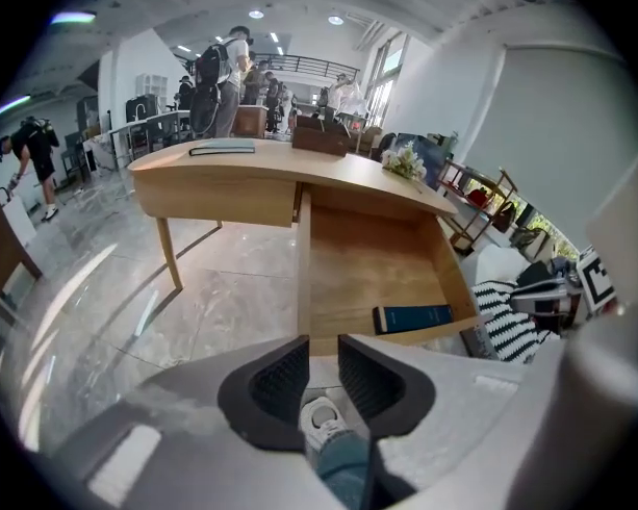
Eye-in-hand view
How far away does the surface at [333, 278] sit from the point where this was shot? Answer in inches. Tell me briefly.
Depth: 10.5in.
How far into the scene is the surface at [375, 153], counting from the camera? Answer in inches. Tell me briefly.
97.5in, roughly.
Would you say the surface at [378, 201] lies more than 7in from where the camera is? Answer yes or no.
yes
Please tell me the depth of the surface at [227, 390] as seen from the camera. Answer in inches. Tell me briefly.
Roughly 1.7in.
